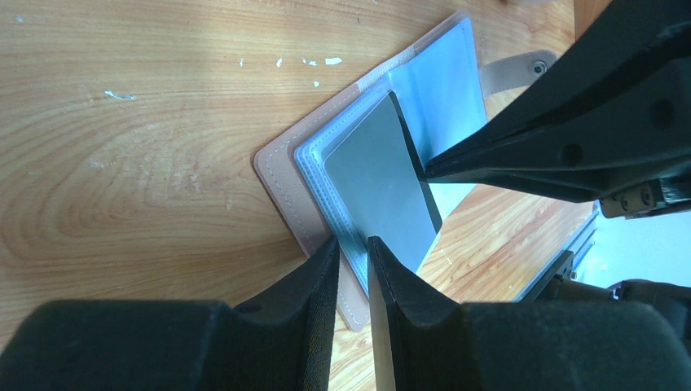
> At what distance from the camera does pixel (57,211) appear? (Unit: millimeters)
Approximately 86 millimeters
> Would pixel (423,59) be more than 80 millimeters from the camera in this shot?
Yes
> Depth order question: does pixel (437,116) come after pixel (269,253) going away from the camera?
Yes
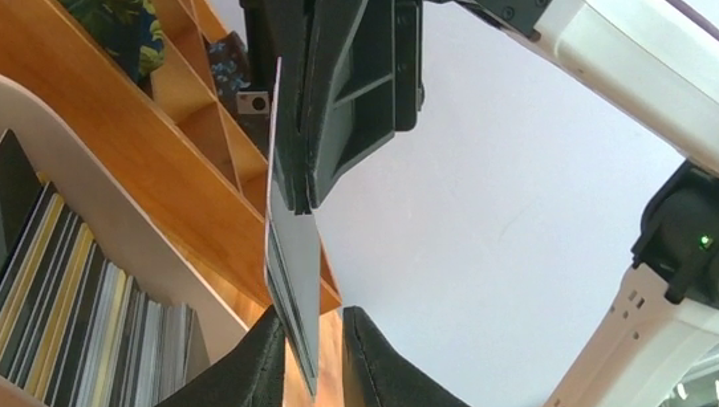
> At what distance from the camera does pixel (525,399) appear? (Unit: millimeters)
Approximately 868 millimeters
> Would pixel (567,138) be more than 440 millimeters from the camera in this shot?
Yes
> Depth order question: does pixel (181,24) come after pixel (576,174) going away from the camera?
No
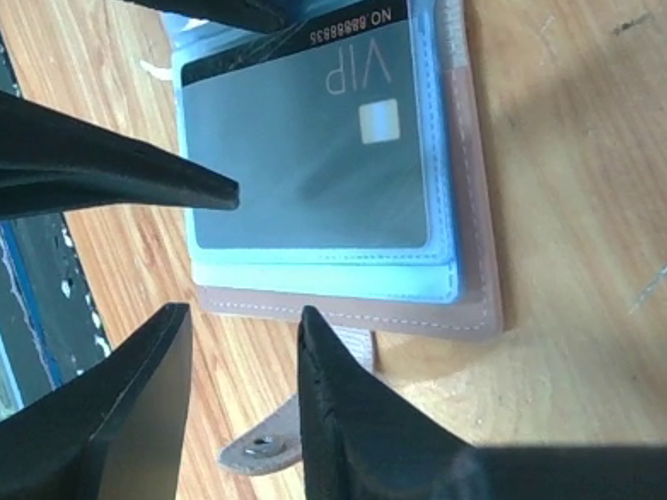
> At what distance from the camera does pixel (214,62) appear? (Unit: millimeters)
Approximately 195 millimeters
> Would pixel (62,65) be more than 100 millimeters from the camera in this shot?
Yes
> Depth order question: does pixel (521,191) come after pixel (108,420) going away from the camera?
Yes
